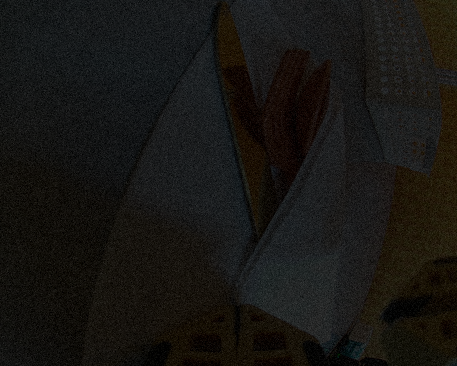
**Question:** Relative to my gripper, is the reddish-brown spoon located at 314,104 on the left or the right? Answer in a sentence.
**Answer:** To reach the reddish-brown spoon located at 314,104, the hand has to go right.

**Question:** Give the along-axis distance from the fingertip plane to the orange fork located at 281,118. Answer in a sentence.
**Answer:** Ignoring sideways offset, the orange fork located at 281,118 is ahead of the fingertips along the tool axis by 2.7 centimetres.

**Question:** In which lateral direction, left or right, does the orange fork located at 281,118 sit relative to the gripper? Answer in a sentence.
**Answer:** Relative to the end effector, the orange fork located at 281,118 falls on the right.

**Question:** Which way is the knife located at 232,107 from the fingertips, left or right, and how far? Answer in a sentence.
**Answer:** To line the gripper up with the knife located at 232,107, it needs to move 0.7 centimetres to the right.

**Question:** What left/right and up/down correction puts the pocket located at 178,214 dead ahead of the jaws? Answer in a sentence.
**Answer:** The end effector points straight at the pocket located at 178,214 after shifting 1.0 centimetres to the left and 4.6 centimetres up.

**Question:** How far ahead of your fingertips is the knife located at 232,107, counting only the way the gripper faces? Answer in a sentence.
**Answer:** Ignoring sideways offset, the knife located at 232,107 is ahead of the fingertips along the tool axis by 1.6 centimetres.

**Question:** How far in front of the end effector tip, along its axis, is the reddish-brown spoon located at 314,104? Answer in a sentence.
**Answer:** The axial distance from the jaws to the reddish-brown spoon located at 314,104 is 2.6 centimetres.

